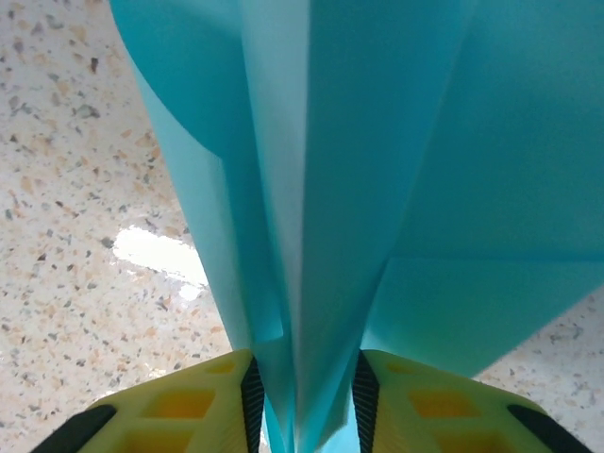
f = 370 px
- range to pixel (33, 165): 0.103m
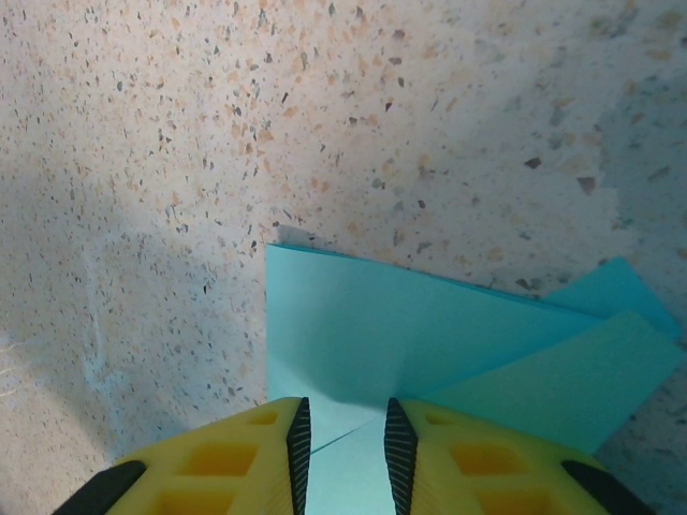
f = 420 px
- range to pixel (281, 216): 0.103m
